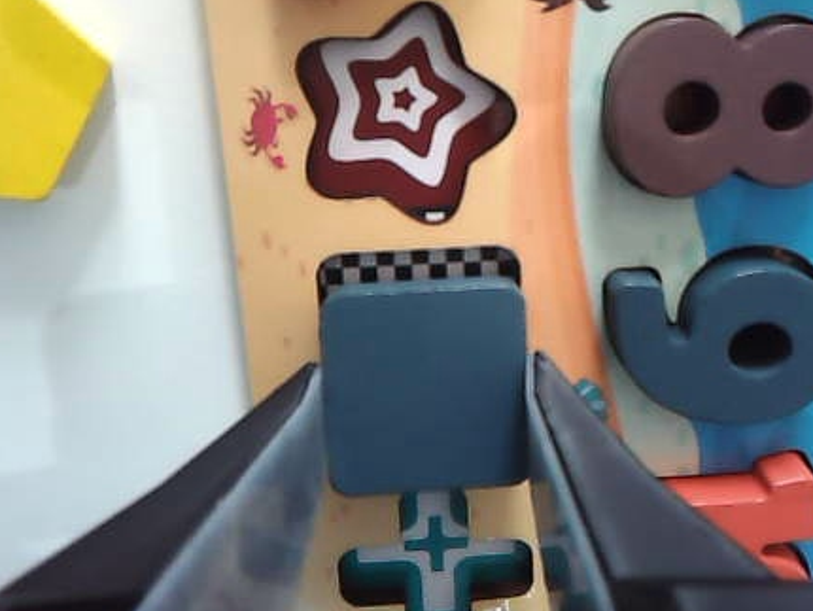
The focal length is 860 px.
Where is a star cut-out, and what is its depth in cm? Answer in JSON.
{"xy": [375, 148], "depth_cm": 14.1}
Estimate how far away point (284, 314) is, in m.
0.143
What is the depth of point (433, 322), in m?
0.133
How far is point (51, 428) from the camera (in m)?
0.141
